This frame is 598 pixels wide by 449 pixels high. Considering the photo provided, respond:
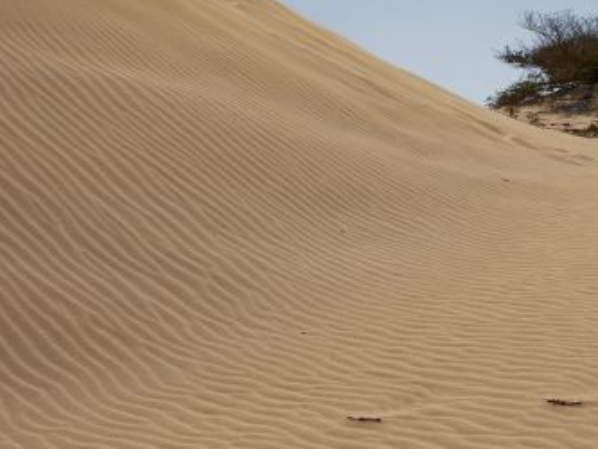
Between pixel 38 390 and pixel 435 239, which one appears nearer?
pixel 38 390

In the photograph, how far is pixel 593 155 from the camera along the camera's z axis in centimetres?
1344

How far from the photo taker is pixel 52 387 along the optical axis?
550 cm

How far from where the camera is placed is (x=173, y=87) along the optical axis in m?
10.6

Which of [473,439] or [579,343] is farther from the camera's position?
[579,343]

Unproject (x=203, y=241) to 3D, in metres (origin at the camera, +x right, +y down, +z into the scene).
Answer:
(-0.72, 0.13, 7.51)

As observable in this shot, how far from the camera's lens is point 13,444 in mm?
4816

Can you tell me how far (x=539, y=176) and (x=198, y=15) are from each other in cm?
589

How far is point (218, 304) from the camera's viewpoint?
6618mm

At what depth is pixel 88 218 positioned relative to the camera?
24.4ft

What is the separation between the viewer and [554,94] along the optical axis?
2717cm

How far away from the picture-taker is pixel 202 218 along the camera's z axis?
25.8 ft

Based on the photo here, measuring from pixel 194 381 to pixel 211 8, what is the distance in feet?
34.5

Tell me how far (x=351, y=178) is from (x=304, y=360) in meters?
4.08

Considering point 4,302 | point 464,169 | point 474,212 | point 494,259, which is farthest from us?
point 464,169

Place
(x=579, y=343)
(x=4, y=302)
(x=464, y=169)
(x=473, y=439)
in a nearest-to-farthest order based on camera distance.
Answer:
(x=473, y=439) < (x=579, y=343) < (x=4, y=302) < (x=464, y=169)

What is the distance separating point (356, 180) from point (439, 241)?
1479 millimetres

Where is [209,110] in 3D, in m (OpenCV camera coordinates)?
(-0.91, -1.22, 10.11)

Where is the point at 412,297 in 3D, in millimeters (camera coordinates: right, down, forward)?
(845, 539, 6768)

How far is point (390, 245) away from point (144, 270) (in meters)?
2.24

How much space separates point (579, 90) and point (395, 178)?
60.5 feet

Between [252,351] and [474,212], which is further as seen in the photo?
[474,212]

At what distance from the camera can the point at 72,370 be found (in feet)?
18.6
